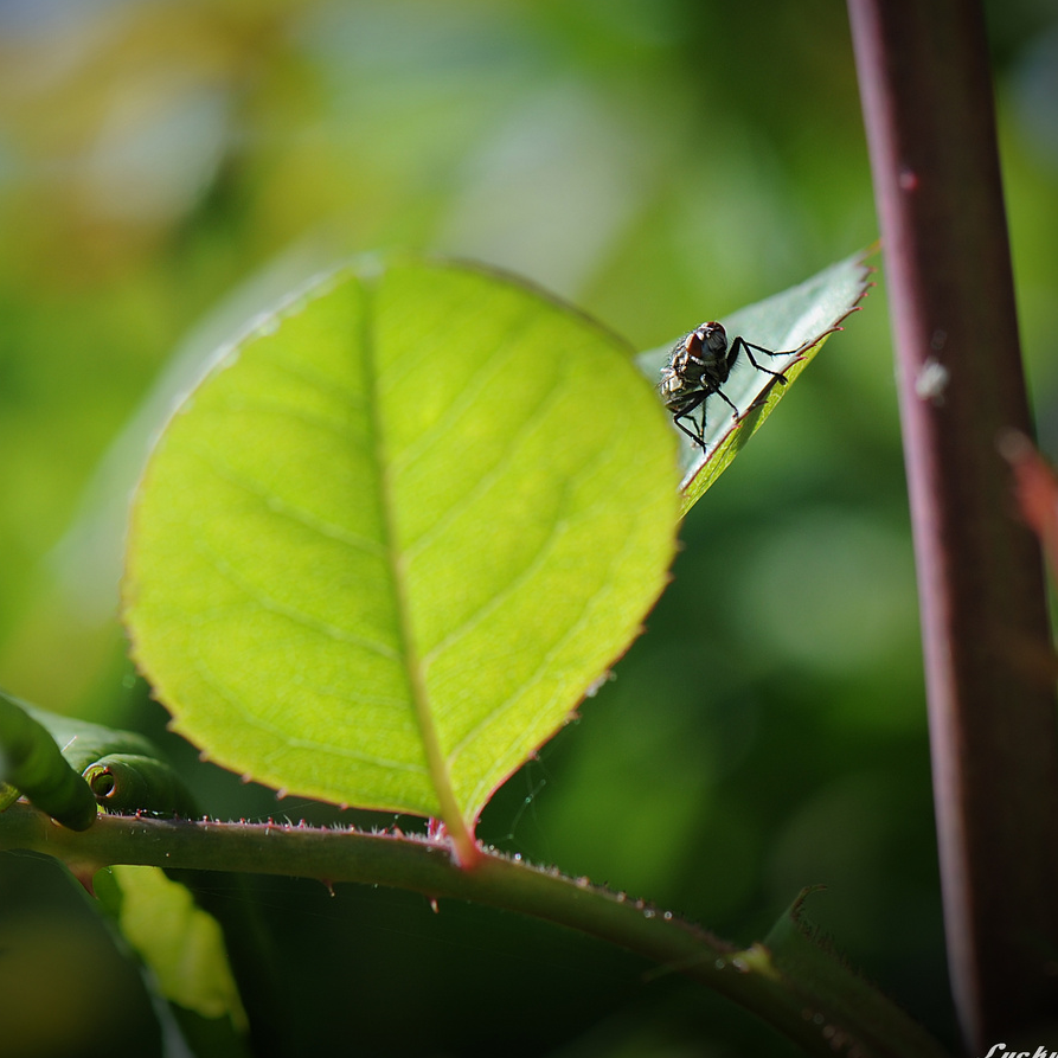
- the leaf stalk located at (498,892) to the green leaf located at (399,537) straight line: 2.5 centimetres.
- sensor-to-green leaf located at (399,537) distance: 9.4 centimetres.
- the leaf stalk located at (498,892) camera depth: 9.7 centimetres.
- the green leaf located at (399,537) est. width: 3.7 centimetres.
